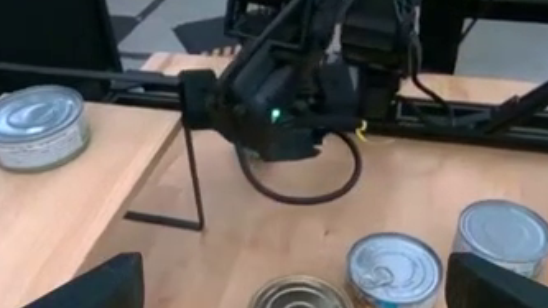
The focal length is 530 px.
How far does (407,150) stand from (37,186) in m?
0.455

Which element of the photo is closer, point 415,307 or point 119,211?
point 119,211

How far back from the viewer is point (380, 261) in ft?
1.623

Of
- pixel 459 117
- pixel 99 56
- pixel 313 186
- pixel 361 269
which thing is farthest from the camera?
pixel 99 56

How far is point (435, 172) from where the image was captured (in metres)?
0.654

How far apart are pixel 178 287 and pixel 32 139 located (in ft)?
0.662

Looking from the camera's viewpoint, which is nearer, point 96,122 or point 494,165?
point 96,122

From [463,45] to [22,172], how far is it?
90.3cm

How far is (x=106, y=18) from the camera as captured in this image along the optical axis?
6.351ft

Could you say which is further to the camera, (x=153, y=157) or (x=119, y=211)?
(x=153, y=157)

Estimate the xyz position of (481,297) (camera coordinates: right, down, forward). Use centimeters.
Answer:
(3.6, 2.5, 9.2)

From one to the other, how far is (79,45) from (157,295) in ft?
5.273

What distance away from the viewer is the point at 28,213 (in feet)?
1.254

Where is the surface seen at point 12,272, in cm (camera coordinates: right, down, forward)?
(-17.3, 7.8, 33.5)

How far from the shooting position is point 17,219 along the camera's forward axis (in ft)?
1.238

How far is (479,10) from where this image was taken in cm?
99.9

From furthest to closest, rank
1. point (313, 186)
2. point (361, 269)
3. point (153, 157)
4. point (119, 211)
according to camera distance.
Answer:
point (313, 186), point (361, 269), point (153, 157), point (119, 211)

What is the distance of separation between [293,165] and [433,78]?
315 mm

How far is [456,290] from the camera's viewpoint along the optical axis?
0.335 ft

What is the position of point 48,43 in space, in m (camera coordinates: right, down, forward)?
(-0.790, -0.384, 1.840)

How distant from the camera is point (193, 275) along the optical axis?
0.524 m

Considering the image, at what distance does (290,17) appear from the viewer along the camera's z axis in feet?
1.342

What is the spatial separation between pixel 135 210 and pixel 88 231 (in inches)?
9.50
